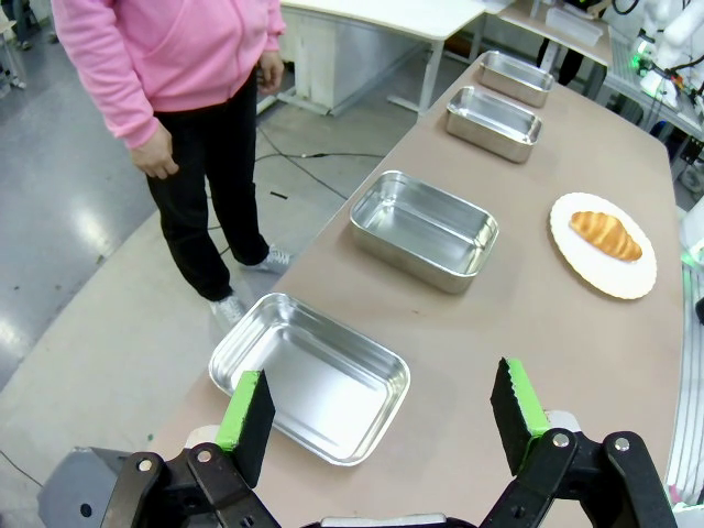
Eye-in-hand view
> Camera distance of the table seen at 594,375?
The table seen at 594,375 appears at a camera distance of 46.4 centimeters.
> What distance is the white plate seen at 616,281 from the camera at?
By my estimate, the white plate seen at 616,281 is 54.9 centimeters from the camera.
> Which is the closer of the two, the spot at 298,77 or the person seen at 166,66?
From the camera's viewpoint, the closer of the spot at 298,77 and the person seen at 166,66 is the person seen at 166,66.
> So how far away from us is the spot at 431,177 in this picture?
In camera coordinates, the spot at 431,177 has a depth of 64.5 centimeters.
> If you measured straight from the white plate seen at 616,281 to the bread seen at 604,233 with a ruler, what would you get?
The actual distance between the white plate seen at 616,281 and the bread seen at 604,233 is close to 8.5 centimeters.
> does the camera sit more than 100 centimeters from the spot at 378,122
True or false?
True
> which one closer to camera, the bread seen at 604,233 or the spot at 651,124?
The nearer to the camera, of the bread seen at 604,233 and the spot at 651,124, is the bread seen at 604,233.
